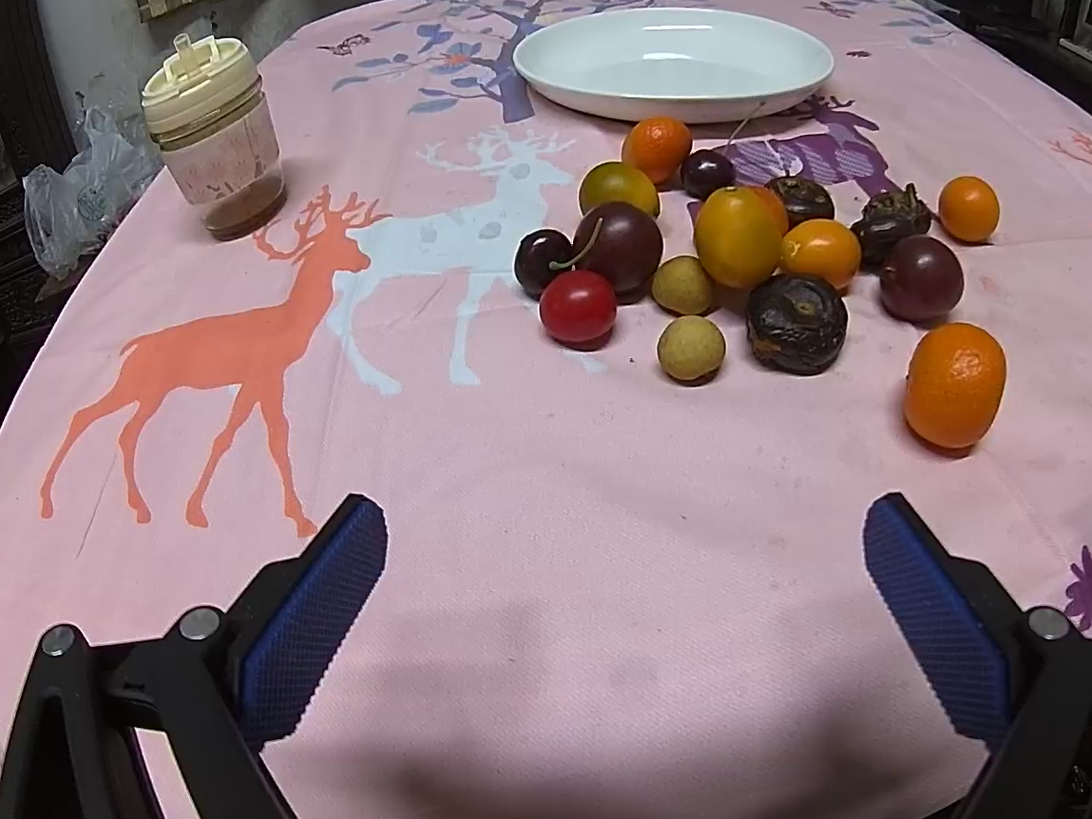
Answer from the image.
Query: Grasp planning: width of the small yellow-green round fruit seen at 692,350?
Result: ~2.6 cm
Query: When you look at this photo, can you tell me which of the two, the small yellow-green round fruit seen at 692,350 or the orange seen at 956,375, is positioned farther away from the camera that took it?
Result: the small yellow-green round fruit
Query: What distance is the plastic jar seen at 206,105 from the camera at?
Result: ~25.6 cm
